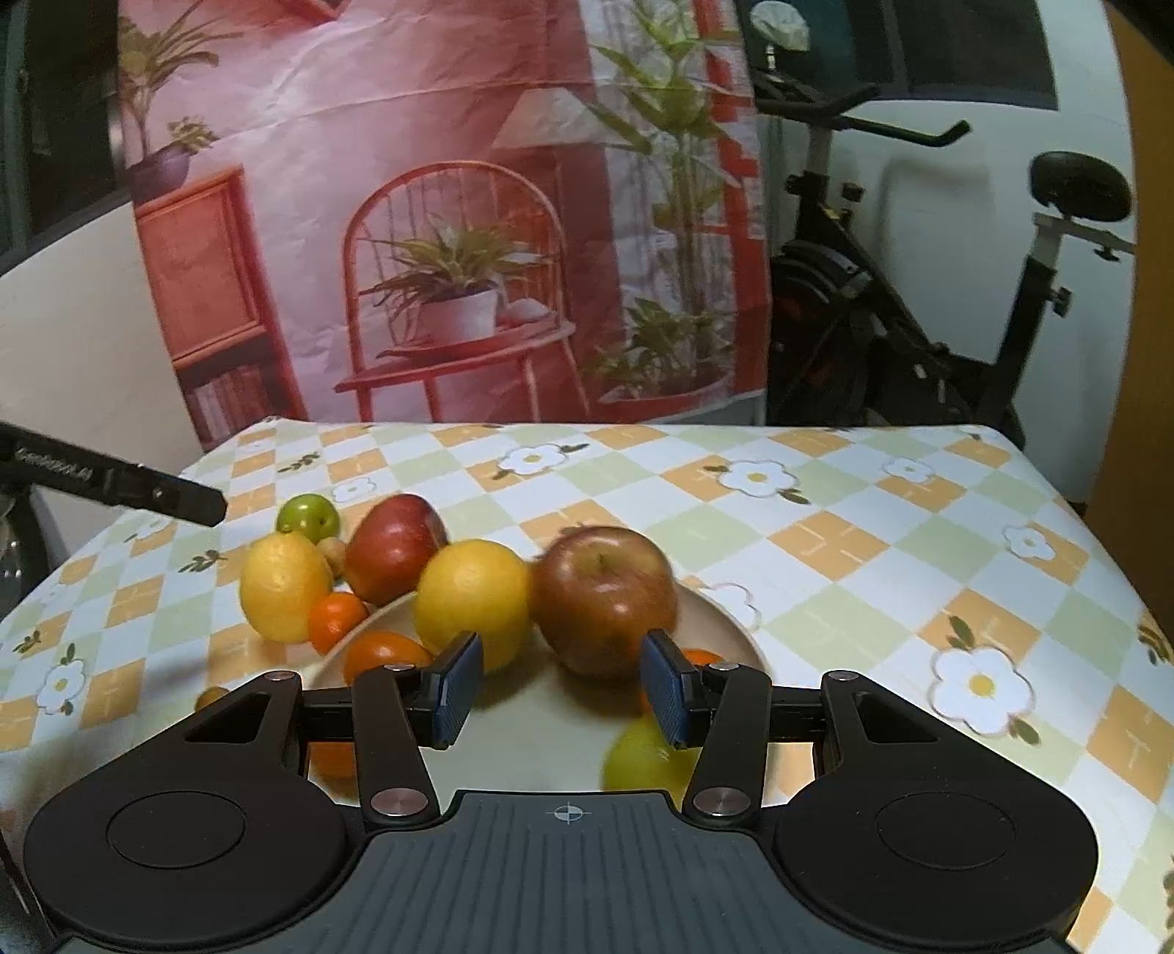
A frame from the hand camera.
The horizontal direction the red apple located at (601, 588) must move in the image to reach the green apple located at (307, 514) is left.
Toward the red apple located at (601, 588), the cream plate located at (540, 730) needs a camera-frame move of 24 millimeters right, 60 millimeters up and 6 millimeters back.
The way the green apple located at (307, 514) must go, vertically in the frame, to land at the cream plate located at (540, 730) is down.
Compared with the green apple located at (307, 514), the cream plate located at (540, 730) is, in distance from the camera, closer.
